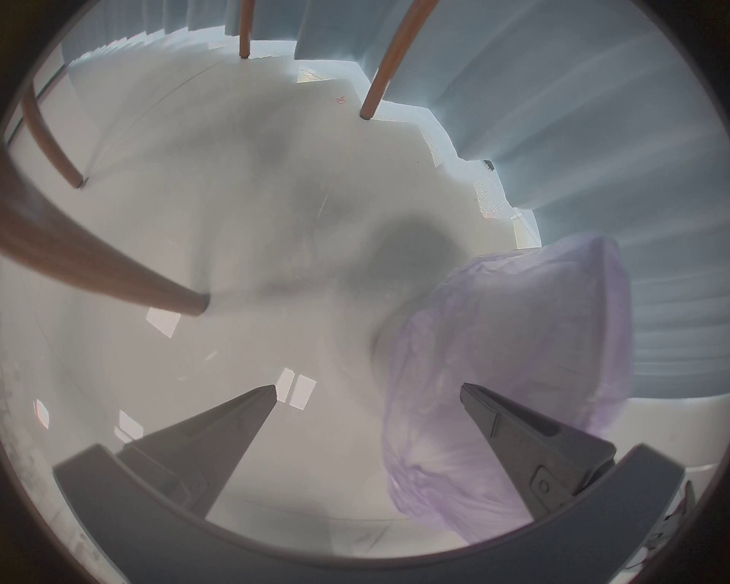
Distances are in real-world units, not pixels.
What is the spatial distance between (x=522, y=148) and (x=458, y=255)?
0.985 feet

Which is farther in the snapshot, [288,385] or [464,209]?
[464,209]

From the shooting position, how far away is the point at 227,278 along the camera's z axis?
0.206 metres

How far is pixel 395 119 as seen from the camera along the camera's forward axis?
12.79 inches

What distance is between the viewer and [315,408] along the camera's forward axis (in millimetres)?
225

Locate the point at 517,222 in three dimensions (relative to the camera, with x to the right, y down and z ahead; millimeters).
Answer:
(421, -194, 440)

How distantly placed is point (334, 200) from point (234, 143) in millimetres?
184

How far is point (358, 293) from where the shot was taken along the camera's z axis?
10.35 inches

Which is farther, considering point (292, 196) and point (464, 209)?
point (464, 209)

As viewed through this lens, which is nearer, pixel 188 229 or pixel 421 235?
pixel 188 229

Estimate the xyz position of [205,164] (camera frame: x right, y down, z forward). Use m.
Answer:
(-0.228, -0.185, 0.200)

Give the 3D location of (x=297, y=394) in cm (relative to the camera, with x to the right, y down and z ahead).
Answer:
(-8.4, 12.5, 22.0)

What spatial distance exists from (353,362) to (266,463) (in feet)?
0.609

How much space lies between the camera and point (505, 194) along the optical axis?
0.369 meters

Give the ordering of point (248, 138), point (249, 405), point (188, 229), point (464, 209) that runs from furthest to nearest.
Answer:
1. point (464, 209)
2. point (248, 138)
3. point (188, 229)
4. point (249, 405)

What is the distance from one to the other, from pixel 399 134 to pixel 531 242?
471mm

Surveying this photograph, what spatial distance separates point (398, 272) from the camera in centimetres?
28.7

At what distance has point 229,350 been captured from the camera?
199mm

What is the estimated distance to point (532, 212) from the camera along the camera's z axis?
0.422 metres

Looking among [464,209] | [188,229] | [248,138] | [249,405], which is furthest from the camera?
[464,209]

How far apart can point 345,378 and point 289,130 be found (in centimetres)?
38.5

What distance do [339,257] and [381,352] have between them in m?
0.141

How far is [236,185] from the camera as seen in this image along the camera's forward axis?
0.710 feet
